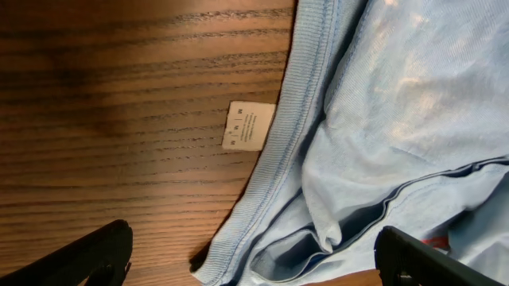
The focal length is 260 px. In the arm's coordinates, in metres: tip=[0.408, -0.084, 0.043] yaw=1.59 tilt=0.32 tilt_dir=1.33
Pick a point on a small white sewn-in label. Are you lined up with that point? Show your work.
Small white sewn-in label: at (248, 125)
Spot straight below the gripper: (223, 158)
Error right in the picture ~ 0.013 m
Error up in the picture ~ 0.018 m
Picture right, in the arm's axes = (cos(yaw), sin(yaw)) = (cos(1.59), sin(1.59)) = (-0.019, 1.000)
Picture up, in the arm's axes = (-sin(yaw), cos(yaw)) = (-1.000, -0.019)
Move = error right * picture right + error up * picture up = 0.013 * (-0.019, 1.000) + 0.018 * (-1.000, -0.019) = (-0.018, 0.013) m
Target = tip + move = (0.408, -0.084) + (-0.018, 0.013) = (0.390, -0.071) m
Length of the move = sqrt((-0.018)**2 + 0.013**2) = 0.022 m
Lined up (within 0.02 m)? 0.022 >= 0.02, so no
